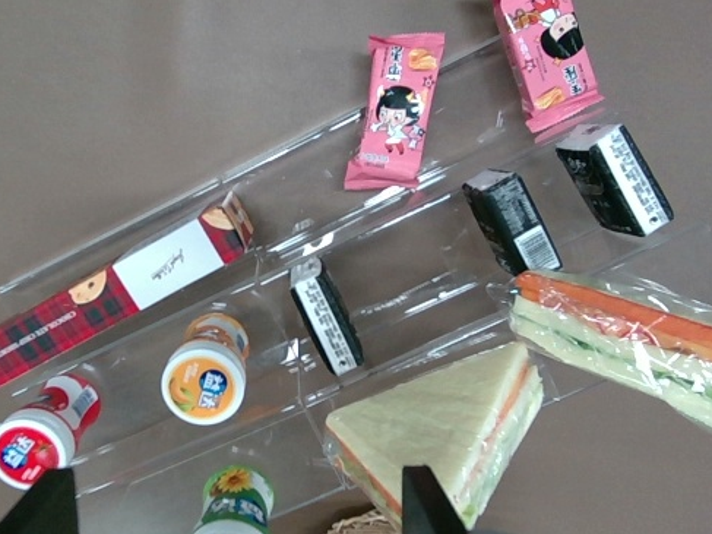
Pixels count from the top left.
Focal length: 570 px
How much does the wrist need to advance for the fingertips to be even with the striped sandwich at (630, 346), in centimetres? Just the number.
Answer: 16
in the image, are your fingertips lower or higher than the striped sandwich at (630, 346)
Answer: lower
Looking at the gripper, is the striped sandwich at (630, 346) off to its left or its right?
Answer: right
